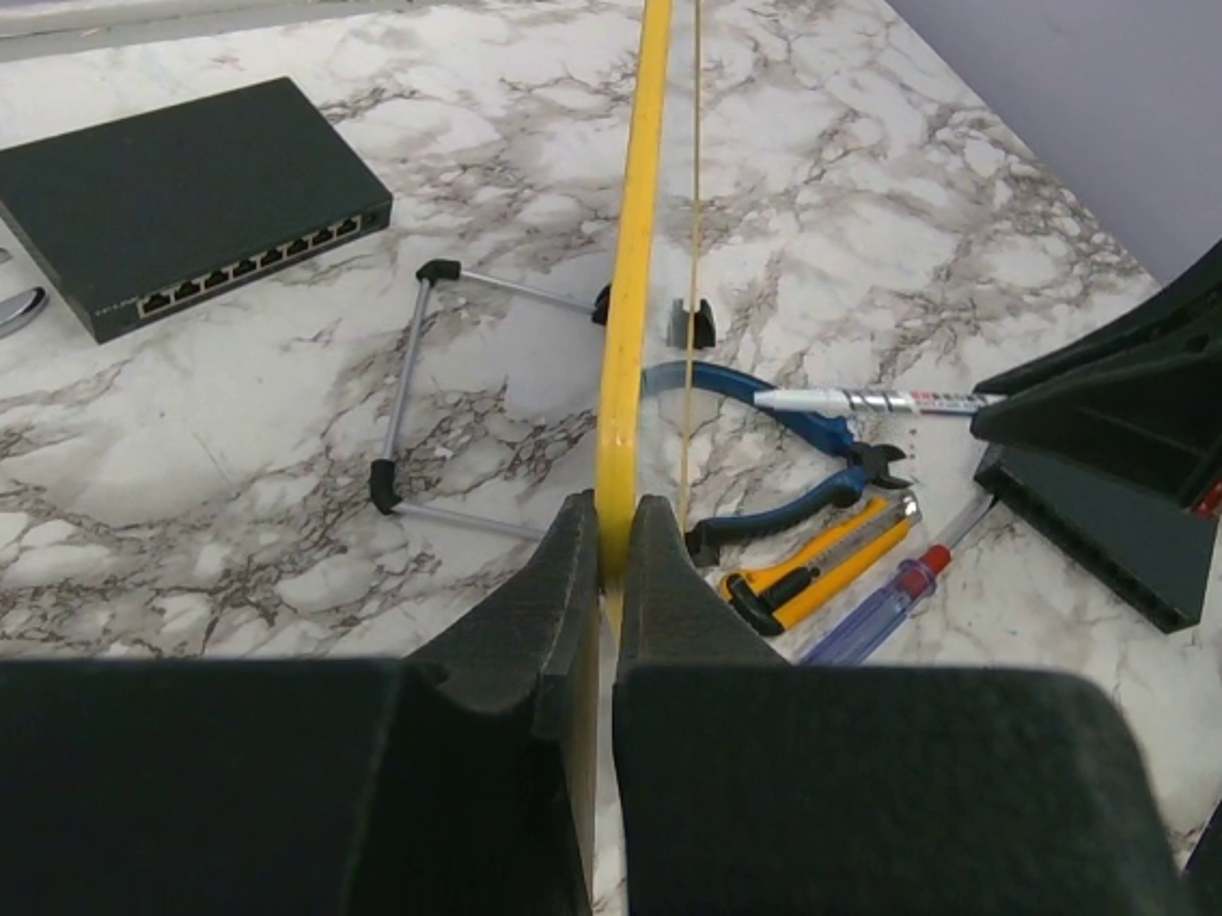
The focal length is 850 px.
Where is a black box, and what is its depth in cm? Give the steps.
Location: (147, 214)
Edges: (31, 252), (332, 130)
Apparent span = √((332 − 31)² + (252 − 130)²) = 325 px
Real span ≈ 15.9 cm
Distance from the camera = focal length × real span ÷ apparent span = 850 × 15.9 ÷ 325 = 41.6 cm
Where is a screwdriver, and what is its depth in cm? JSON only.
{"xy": [884, 608], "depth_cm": 44.7}
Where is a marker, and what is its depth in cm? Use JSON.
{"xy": [962, 399], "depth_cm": 33.1}
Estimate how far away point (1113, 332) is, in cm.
31.6
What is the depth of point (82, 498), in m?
0.347
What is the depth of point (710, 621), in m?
0.091
